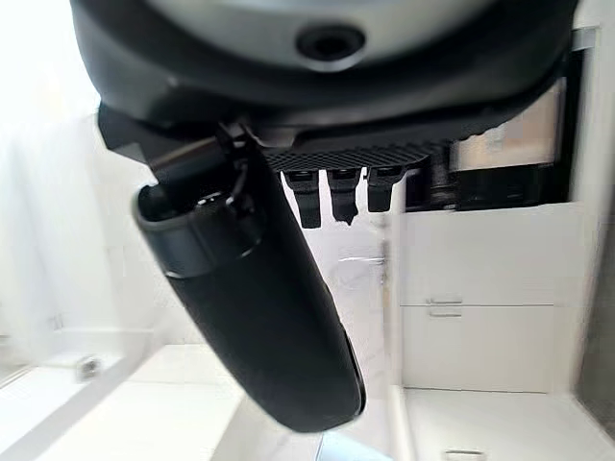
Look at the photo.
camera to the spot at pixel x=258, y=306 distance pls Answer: Roughly 7.2 cm.
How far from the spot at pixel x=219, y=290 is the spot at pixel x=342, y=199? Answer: Roughly 12.7 cm.
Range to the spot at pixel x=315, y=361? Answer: Roughly 8.2 cm.
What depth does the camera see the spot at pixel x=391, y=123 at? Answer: Roughly 5.6 cm.
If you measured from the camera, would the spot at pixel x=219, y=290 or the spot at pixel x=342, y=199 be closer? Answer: The spot at pixel x=219, y=290.
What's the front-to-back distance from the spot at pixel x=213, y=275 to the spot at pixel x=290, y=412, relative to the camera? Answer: Roughly 2.3 cm.
